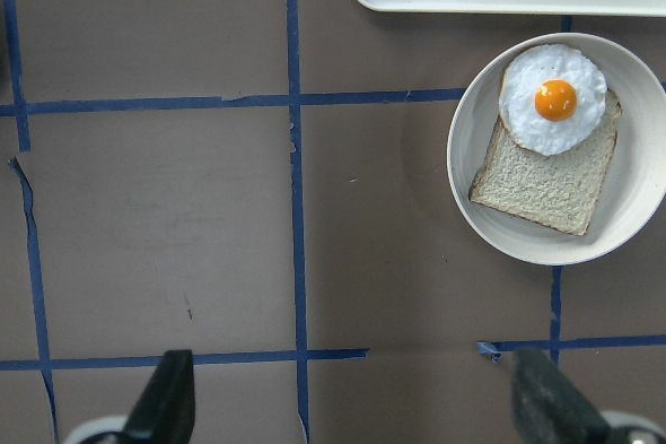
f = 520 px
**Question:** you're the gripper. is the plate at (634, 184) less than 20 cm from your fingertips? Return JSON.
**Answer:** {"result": false}

